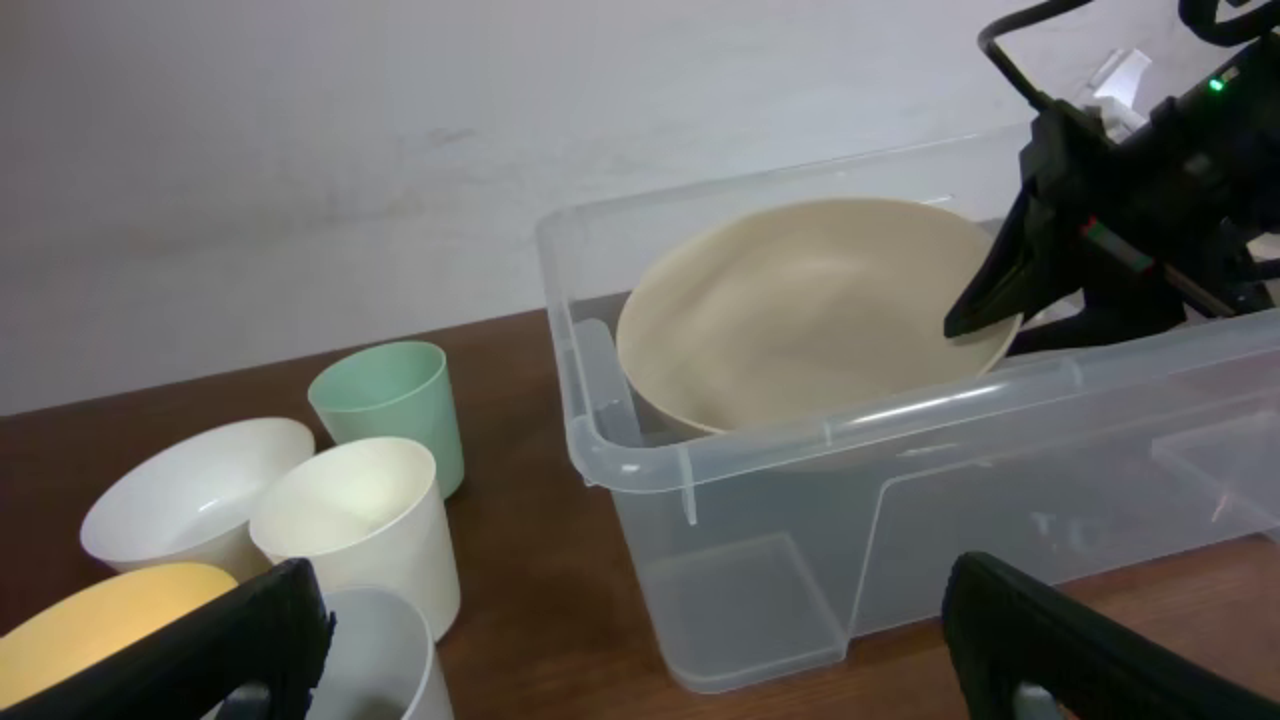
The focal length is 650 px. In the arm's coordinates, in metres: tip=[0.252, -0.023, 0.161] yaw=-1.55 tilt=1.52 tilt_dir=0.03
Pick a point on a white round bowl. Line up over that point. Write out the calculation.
White round bowl: at (171, 513)
Where the gripper would land: below the image
Gap right in the image ≈ -0.315 m
Gap up in the image ≈ 0.236 m
Image right, in the arm's axes = (cos(yaw), sin(yaw)) = (cos(-1.55), sin(-1.55)) = (0.021, -1.000)
Image up, in the arm's axes = (-sin(yaw), cos(yaw)) = (1.000, 0.021)
Move = gap right * image right + gap up * image up = -0.315 * (0.021, -1.000) + 0.236 * (1.000, 0.021) = (0.229, 0.320) m
New position = tip + move = (0.252, -0.023) + (0.229, 0.320) = (0.481, 0.297) m
Distance to move = sqrt(0.229^2 + 0.320^2) = 0.393 m
Lined up already (within 0.02 m)? 0.393 >= 0.02, so no
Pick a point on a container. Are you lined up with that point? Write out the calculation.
Container: at (1077, 463)
Where the gripper would land: below the image
Gap right in the image ≈ 0.151 m
Gap up in the image ≈ 0.125 m
Image right, in the arm's axes = (cos(yaw), sin(yaw)) = (cos(-1.55), sin(-1.55)) = (0.021, -1.000)
Image up, in the arm's axes = (-sin(yaw), cos(yaw)) = (1.000, 0.021)
Move = gap right * image right + gap up * image up = 0.151 * (0.021, -1.000) + 0.125 * (1.000, 0.021) = (0.128, -0.148) m
New position = tip + move = (0.252, -0.023) + (0.128, -0.148) = (0.380, -0.171) m
Distance to move = sqrt(0.128^2 + (-0.148)^2) = 0.196 m
Lined up (within 0.02 m)? 0.196 >= 0.02, so no
